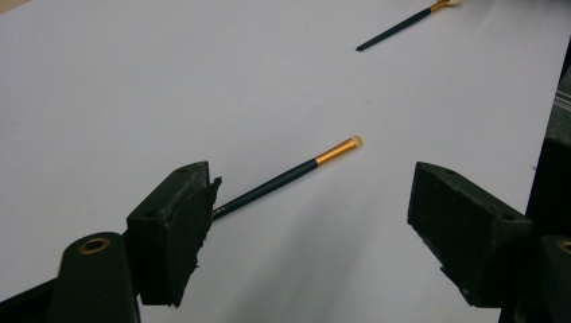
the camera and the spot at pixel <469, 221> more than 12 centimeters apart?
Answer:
nope
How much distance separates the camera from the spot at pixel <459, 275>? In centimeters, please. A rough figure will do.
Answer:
8 centimeters
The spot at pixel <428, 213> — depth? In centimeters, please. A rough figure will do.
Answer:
9 centimeters
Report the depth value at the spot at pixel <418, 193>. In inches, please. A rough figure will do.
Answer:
4 inches
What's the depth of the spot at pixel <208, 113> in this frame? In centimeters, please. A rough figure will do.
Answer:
24 centimeters
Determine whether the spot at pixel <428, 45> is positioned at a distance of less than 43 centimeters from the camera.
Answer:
yep
